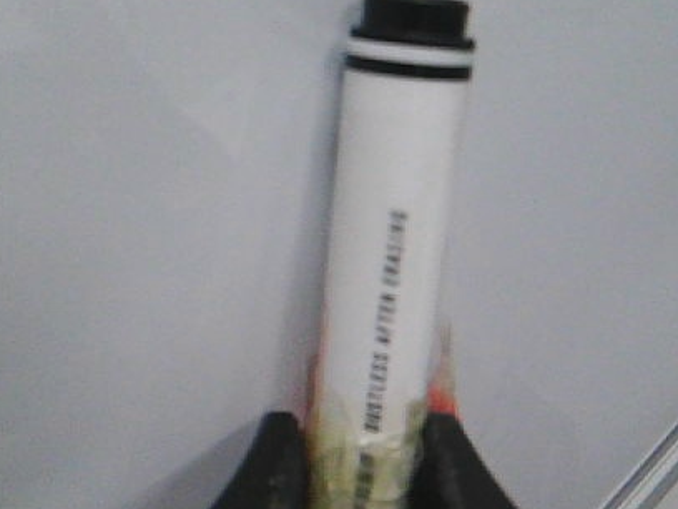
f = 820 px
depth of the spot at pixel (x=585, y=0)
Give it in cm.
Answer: Approx. 11.6cm
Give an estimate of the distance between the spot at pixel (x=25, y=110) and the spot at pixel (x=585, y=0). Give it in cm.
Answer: Approx. 7.9cm
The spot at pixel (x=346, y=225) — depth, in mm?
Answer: Approx. 94mm
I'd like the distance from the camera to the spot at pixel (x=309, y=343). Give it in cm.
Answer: Approx. 11.0cm
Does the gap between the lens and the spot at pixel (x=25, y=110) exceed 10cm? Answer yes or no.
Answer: No
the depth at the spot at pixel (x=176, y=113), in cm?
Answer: Approx. 8.3cm
